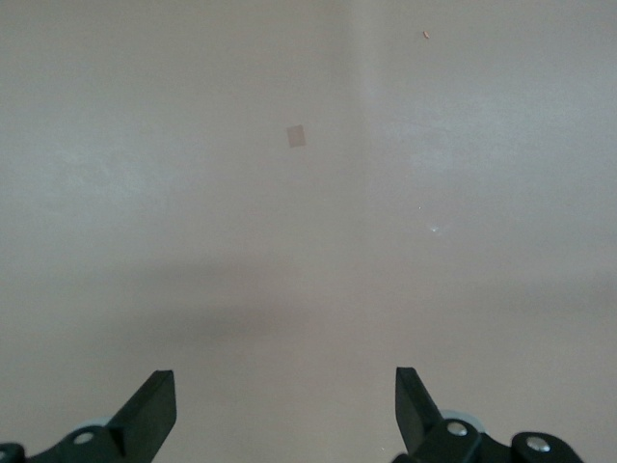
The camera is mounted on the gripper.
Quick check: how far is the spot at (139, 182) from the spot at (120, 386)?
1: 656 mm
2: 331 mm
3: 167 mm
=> 2
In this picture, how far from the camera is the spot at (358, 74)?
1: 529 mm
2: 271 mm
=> 1
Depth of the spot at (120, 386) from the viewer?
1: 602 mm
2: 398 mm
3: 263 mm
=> 1
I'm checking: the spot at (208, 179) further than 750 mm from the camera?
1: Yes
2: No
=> 2
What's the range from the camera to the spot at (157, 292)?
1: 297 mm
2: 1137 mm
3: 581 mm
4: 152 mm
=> 3
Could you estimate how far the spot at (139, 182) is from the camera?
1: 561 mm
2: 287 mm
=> 1
